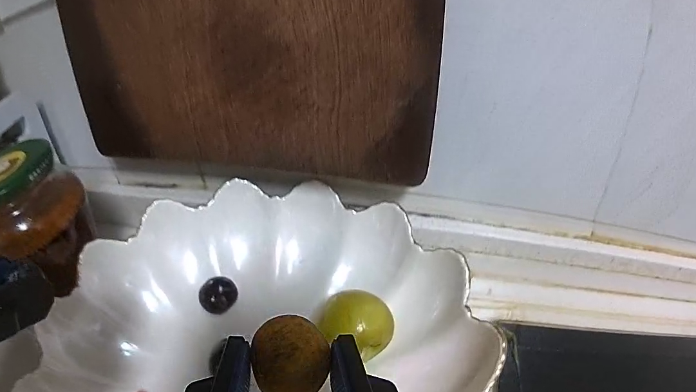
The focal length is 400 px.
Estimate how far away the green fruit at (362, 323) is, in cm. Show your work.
True span ~ 4.7 cm
Opposite edges: (325, 303), (391, 340)
Apparent span = sqrt((391 - 325)**2 + (340 - 303)**2) = 76 px
Distance from the camera = focal length * true span / apparent span = 400 * 4.7 / 76 = 24.7 cm
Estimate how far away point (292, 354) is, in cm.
11.3
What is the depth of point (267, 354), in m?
0.116
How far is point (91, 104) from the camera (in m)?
0.280
